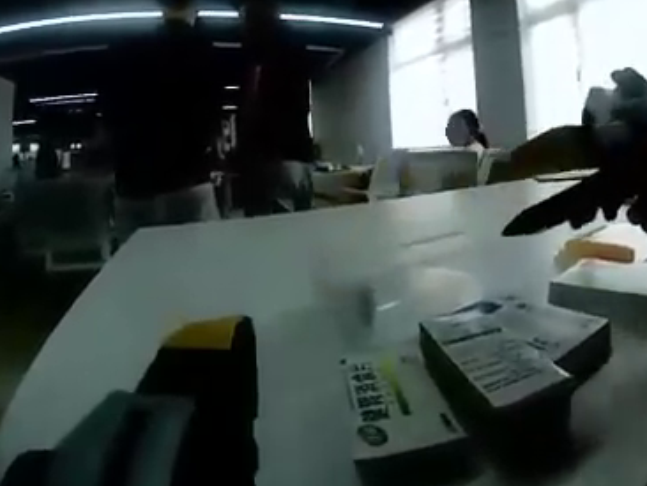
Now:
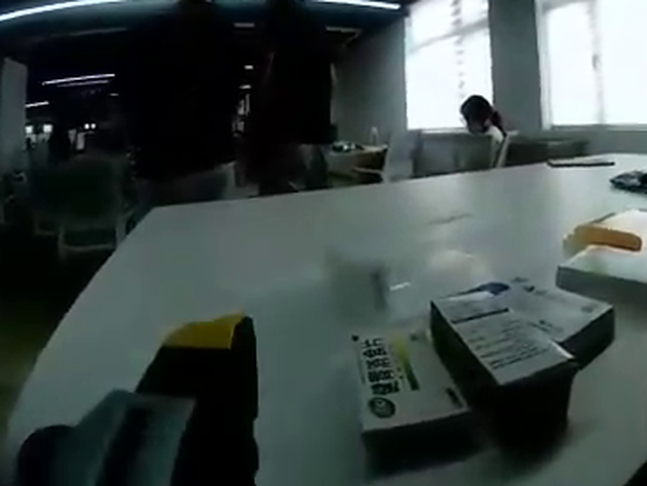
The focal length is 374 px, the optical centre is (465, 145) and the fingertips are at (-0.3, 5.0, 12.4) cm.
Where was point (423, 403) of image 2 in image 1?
[416, 429]
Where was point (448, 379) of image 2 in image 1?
[441, 403]
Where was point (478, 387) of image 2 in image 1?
[473, 411]
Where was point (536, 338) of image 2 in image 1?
[532, 357]
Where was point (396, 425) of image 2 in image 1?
[389, 453]
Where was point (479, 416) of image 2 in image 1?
[476, 441]
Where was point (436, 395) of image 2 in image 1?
[430, 420]
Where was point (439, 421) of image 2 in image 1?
[434, 448]
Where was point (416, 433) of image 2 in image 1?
[410, 461]
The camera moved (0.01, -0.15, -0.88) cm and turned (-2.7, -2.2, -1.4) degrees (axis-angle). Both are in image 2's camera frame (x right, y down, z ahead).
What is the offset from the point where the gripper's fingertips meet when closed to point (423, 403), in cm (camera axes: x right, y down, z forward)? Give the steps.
Same point in image 1: (416, 429)
Lens distortion: too large to triangulate
Depth: about 17.8 cm
Right of the camera: about -2.4 cm
Down from the camera: about 15.0 cm
From the fingertips = (right, down, depth) - fingertips = (-2.4, 15.0, 17.8) - (-0.3, 5.0, 12.4) = (-2.1, 10.0, 5.4) cm
Is that point where the fingertips would close? no
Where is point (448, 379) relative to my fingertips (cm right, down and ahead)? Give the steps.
Same point in image 1: (441, 403)
Lens distortion: too large to triangulate
Depth: about 20.4 cm
Right of the camera: about -1.1 cm
Down from the camera: about 14.8 cm
From the fingertips = (right, down, depth) - fingertips = (-1.1, 14.8, 20.4) - (-0.3, 5.0, 12.4) = (-0.8, 9.8, 8.0) cm
Is that point where the fingertips would close? no
